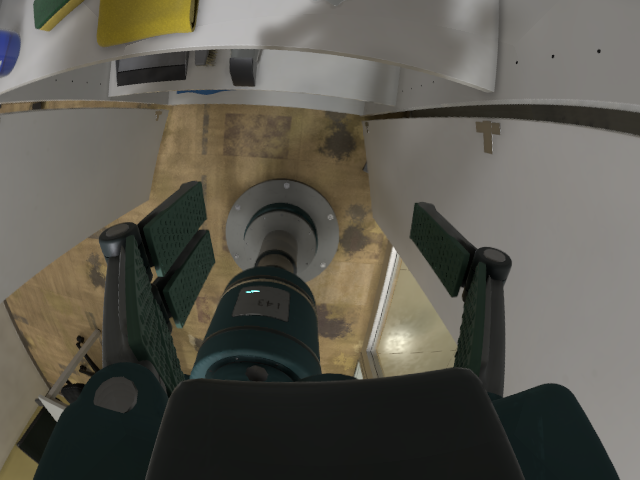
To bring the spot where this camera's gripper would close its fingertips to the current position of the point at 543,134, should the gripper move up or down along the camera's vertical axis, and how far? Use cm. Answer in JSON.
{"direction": "up", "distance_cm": 10.3}

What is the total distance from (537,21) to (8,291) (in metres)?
1.121

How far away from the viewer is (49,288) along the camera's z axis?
1.485 m

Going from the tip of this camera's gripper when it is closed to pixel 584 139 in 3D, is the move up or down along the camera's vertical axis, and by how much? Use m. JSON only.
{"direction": "up", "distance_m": 0.083}

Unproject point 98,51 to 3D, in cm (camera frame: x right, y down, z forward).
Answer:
(-29.6, -25.2, 24.3)

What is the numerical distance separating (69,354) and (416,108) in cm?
305.1

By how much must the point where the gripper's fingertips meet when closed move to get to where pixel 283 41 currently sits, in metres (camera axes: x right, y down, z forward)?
(-0.036, -0.217, 0.094)

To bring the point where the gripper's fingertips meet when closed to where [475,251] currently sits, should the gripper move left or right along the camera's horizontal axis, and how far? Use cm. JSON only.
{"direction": "right", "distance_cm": 8.1}

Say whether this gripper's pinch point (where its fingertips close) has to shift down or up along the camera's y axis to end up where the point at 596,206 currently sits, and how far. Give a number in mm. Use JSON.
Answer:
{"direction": "up", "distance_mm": 23}

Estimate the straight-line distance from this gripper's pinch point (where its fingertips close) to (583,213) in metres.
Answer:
0.254

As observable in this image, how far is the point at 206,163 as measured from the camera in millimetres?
1265

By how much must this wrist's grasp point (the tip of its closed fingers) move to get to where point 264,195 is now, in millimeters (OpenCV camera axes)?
(-250, -198, 1122)

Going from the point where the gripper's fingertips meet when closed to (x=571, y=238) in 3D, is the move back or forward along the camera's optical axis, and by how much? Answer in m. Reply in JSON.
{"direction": "forward", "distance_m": 0.034}

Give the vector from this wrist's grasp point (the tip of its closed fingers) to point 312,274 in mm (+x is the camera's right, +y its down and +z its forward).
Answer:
(-33, 184, 1292)

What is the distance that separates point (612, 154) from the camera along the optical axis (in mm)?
140

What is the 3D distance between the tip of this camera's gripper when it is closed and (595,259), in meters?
0.261

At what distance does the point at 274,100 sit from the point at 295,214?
498 mm

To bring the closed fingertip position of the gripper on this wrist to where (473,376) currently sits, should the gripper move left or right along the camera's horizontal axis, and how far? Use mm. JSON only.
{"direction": "right", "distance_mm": 21}

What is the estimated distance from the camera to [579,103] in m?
0.171

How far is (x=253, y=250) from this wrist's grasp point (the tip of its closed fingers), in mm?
1141
